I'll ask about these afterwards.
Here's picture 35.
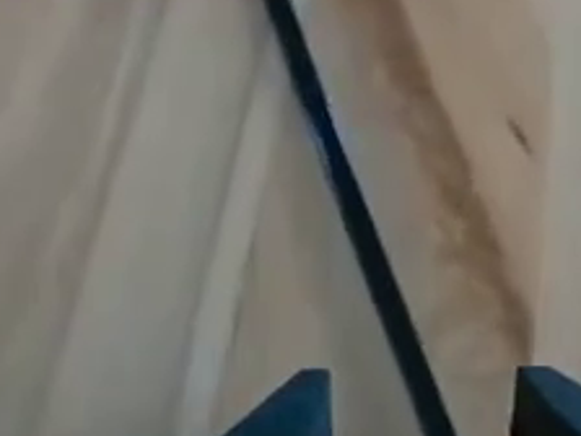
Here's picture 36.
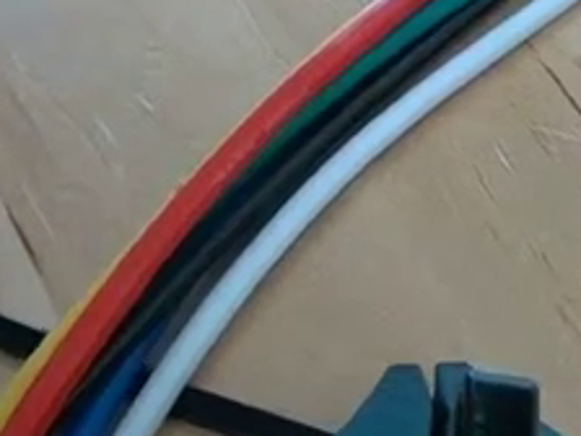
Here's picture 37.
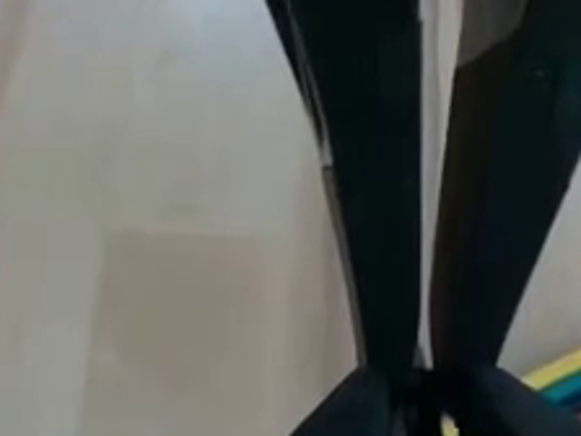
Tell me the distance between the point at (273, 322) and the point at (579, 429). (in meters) 0.133 meters
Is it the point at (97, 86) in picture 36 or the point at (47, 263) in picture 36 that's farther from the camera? the point at (97, 86) in picture 36
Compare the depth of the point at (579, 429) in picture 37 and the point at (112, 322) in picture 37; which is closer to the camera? the point at (579, 429) in picture 37
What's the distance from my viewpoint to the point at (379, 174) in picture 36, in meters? 0.130 meters
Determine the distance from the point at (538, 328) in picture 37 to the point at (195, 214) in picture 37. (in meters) 0.093 meters
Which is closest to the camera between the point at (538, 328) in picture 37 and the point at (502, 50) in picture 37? the point at (502, 50) in picture 37
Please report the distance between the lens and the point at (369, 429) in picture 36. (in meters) 0.082 meters
